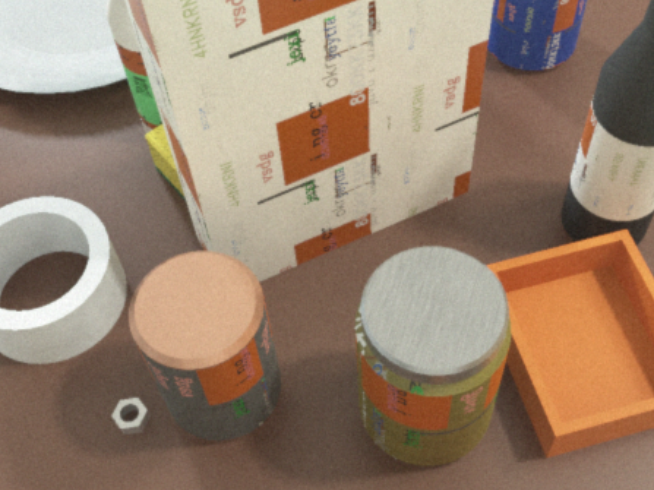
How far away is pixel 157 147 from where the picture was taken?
646mm

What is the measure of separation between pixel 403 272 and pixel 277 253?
0.152 meters

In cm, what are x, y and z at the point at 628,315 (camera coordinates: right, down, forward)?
(19.7, 4.6, 59.3)

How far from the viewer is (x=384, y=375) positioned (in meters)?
0.463

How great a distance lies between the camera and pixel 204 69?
1.478ft

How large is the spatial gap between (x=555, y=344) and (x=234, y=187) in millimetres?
230

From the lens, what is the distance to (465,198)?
0.656 m

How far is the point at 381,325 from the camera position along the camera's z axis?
0.458m

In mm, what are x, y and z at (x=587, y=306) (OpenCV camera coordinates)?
(172, 41, 599)

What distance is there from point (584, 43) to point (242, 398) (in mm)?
419

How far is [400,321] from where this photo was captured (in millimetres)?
459

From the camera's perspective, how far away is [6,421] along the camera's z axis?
578mm

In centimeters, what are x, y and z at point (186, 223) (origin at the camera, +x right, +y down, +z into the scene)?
(-10.2, -1.6, 65.6)

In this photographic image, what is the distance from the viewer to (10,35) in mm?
767

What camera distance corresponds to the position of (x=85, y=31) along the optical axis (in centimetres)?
76.6
